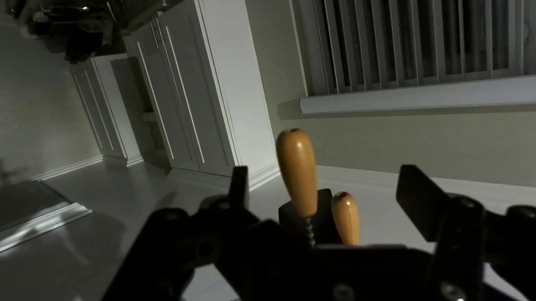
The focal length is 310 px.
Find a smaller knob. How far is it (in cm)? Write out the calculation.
Location: (346, 220)
Edge pixels: (334, 220), (359, 217)
Size in the image = √((359 − 334)² + (220 − 217)²) = 25 px
Physical size ≈ 1.5 cm
Distance = focal length × physical size / size in the image = 310 × 1.5 / 25 = 18.6 cm
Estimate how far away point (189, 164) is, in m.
2.267
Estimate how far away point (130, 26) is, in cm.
269.2
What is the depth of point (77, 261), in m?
1.422
